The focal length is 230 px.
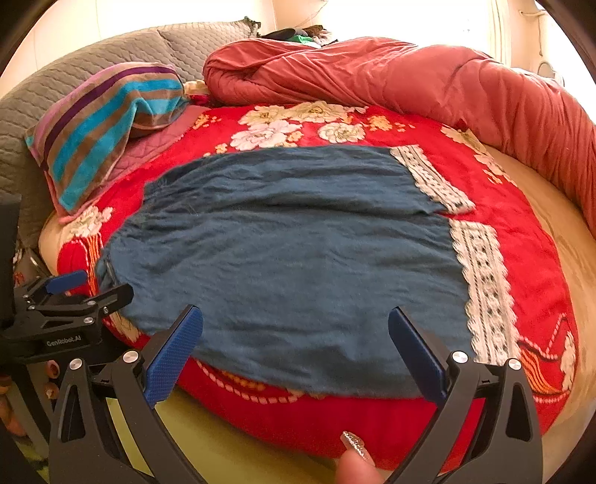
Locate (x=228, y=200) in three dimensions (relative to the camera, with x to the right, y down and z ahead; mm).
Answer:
(-89, -57, 288)

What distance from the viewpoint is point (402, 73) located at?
1.500 ft

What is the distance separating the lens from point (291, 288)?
0.198 m

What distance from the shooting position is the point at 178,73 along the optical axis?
2.731 feet

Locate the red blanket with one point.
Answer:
(529,268)

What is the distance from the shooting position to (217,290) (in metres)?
0.206

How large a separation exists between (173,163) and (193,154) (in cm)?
5.3

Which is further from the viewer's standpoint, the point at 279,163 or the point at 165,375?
the point at 279,163

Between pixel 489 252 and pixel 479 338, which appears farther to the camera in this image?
pixel 489 252

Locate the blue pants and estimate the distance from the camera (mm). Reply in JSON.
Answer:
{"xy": [290, 261], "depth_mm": 219}

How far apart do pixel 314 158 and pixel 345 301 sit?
0.274 m

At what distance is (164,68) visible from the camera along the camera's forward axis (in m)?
0.540

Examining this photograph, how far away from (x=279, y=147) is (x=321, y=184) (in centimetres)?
13.8

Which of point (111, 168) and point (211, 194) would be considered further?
point (111, 168)

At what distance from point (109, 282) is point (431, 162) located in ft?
1.775

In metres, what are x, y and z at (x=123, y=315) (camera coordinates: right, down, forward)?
(-0.191, 0.079, 0.189)

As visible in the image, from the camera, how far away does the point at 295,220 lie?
0.258 m

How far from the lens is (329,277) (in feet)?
0.660

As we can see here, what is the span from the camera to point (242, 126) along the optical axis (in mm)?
543
